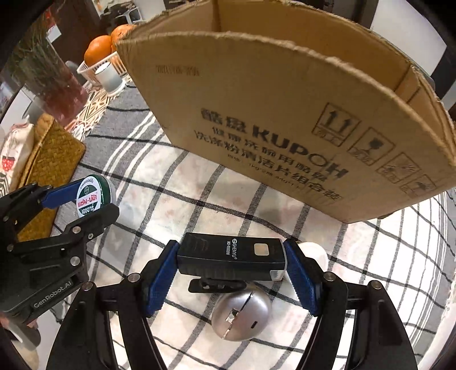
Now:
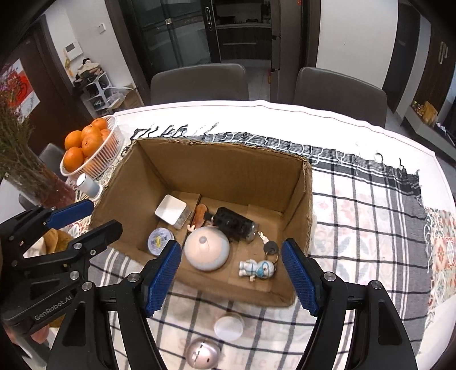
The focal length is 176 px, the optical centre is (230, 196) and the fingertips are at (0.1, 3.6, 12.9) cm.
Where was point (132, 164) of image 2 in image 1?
[199, 14]
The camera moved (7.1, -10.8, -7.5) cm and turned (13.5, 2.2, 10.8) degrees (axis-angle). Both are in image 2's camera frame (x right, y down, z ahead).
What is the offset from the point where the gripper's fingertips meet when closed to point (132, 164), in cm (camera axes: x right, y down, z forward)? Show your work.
In image 1: (199, 14)
Lens distortion: too large to triangulate
Depth ≈ 21.9 cm
Right of the camera ≈ -13.9 cm
Down from the camera ≈ -4.5 cm
Offset = (right, down, depth) − fingertips = (-13.9, -4.5, 21.9) − (0.1, 3.6, 12.9) = (-14.0, -8.1, 9.0) cm
Between the fingers? no
